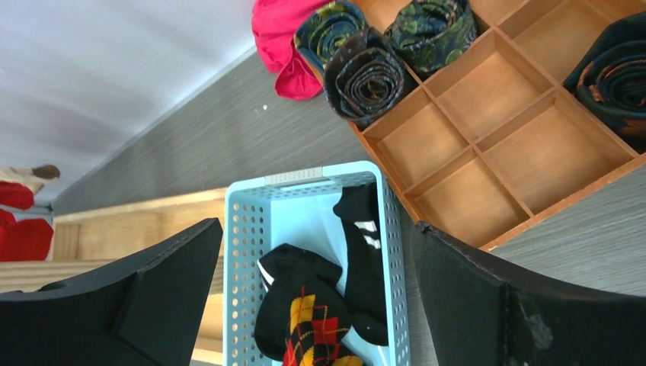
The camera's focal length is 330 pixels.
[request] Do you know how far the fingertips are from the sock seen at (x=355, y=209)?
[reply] 8.3 inches
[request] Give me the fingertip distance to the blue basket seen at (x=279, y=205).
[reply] 13.0 inches
